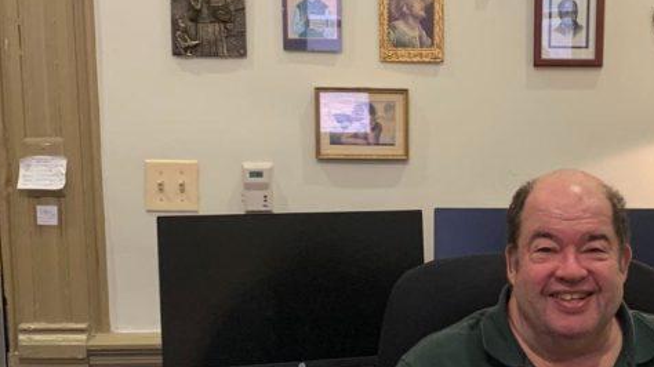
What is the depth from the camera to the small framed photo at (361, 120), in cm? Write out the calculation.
Edge pixels: (314, 126), (409, 126)
Physical size across the view ≈ 20.2 cm
Apparent size = 409 - 314 = 95 px
Focal length ≈ 1150 px
Depth = focal length × physical size / apparent size = 1150 × 20.2 / 95 = 244.5 cm
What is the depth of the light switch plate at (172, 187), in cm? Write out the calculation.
Edge pixels: (144, 186), (199, 186)
Physical size across the view ≈ 11.9 cm
Apparent size = 199 - 144 = 55 px
Depth = focal length × physical size / apparent size = 1150 × 11.9 / 55 = 248.8 cm
